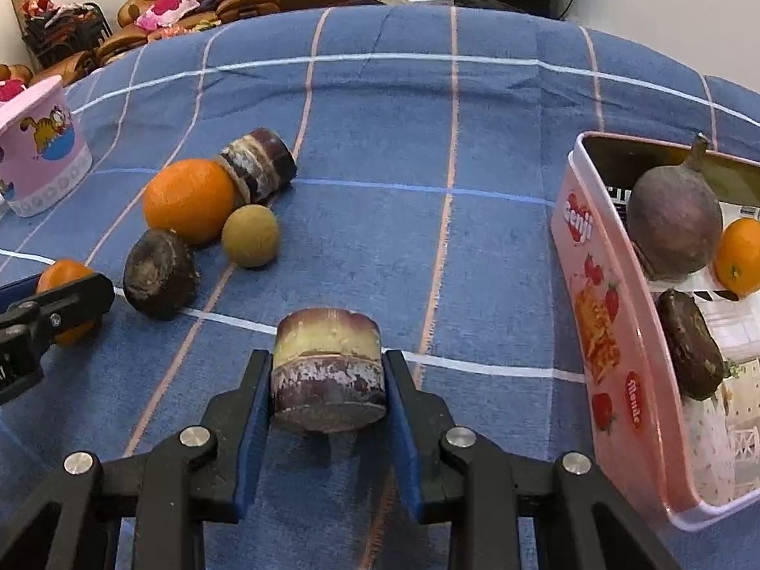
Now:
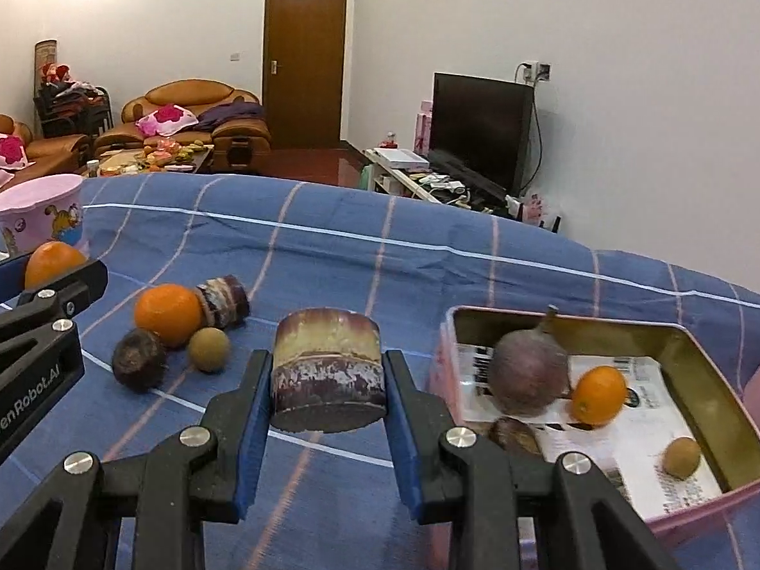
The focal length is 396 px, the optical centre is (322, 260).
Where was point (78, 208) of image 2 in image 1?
[63, 110]
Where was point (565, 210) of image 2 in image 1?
hidden
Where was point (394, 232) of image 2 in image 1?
[464, 46]
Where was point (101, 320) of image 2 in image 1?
[109, 233]
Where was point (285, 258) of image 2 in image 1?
[330, 96]
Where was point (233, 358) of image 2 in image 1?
[286, 241]
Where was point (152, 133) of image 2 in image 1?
[154, 27]
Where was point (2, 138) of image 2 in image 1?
[0, 85]
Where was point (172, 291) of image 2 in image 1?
[188, 168]
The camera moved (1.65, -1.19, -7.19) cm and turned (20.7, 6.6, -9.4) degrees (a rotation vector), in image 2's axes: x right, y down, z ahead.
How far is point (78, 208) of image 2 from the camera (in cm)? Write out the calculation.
Same point in image 1: (63, 110)
Lens distortion: too large to triangulate
Depth ≈ 32.2 cm
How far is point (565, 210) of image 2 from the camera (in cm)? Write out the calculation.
Same point in image 1: hidden, so can't triangulate
Depth ≈ 128.5 cm
